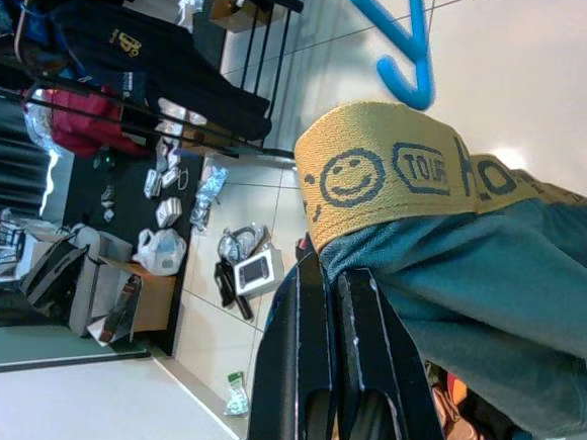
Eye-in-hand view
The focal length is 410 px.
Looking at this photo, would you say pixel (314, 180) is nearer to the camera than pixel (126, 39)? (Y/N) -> Y
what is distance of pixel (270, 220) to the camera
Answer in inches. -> 60.3 in
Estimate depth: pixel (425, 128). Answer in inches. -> 4.9 in
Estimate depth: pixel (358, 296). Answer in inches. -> 3.4 in
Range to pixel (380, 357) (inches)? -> 2.9 in
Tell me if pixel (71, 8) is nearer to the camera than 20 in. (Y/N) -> N
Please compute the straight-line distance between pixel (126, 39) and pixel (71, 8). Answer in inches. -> 5.6 in
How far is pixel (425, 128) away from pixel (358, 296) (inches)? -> 2.6 in
